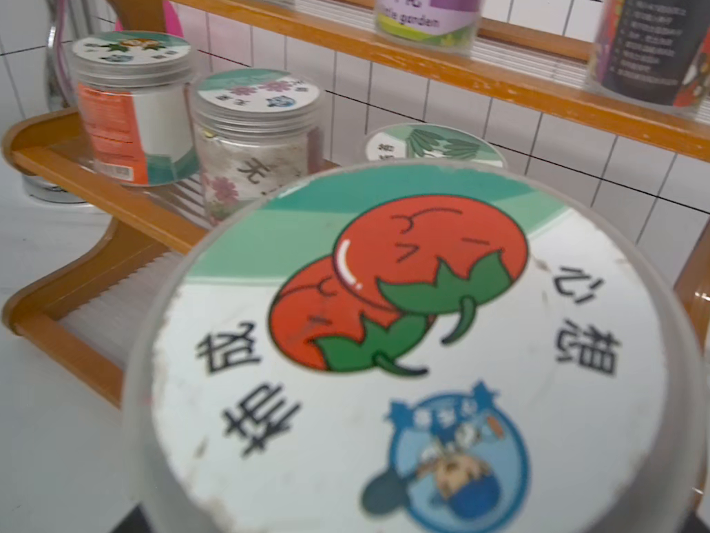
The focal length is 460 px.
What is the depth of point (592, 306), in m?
0.069
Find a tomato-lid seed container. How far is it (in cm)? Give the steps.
Location: (414, 389)
Edges: (124, 387), (704, 387)
Apparent size = 704 − 124 = 580 px
Real size ≈ 7.7 cm
Depth = focal length × real size ÷ apparent size = 460 × 7.7 ÷ 580 = 6.1 cm
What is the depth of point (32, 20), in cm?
70.8
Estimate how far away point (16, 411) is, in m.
0.356
